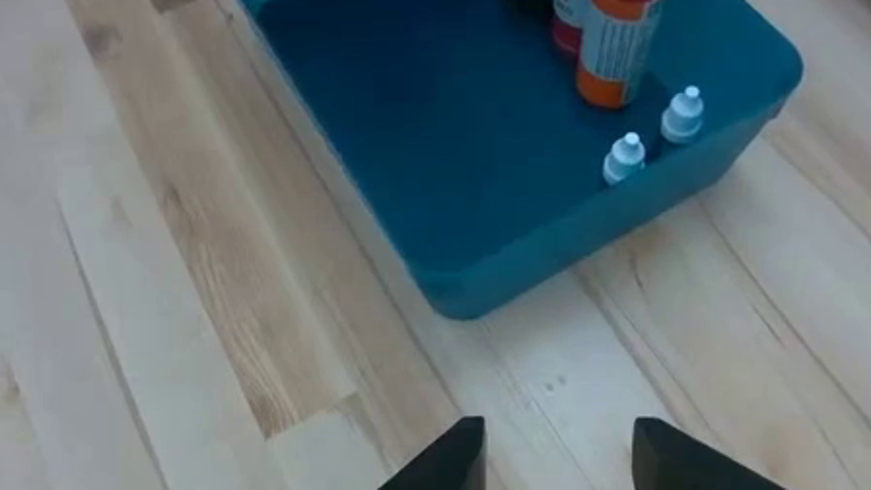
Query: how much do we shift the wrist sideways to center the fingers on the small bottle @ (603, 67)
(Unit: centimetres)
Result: Something like 4.0cm to the right.
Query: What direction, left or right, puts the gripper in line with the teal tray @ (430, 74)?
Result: Left, as far as I can tell.
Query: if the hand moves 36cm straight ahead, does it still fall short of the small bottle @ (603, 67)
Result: no
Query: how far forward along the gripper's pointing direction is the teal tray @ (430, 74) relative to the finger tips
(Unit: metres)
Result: Around 0.274m forward.
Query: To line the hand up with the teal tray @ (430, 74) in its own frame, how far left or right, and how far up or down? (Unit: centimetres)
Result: Shift 4.9cm to the left and 6.6cm up.
